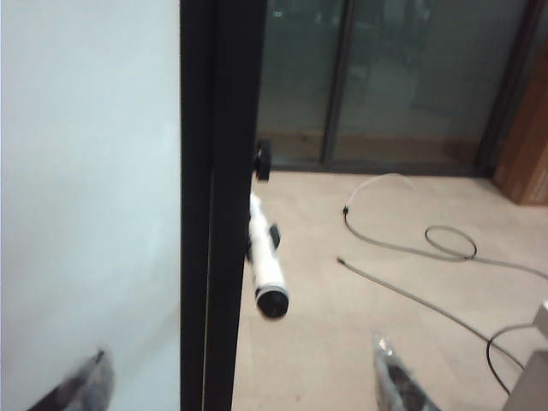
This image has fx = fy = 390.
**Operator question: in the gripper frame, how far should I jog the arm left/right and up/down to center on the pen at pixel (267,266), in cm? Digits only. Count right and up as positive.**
(0.1, -4.7)

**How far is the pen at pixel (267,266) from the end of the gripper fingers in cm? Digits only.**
9.9

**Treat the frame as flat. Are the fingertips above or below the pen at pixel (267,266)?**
below

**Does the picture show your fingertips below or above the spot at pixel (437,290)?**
below

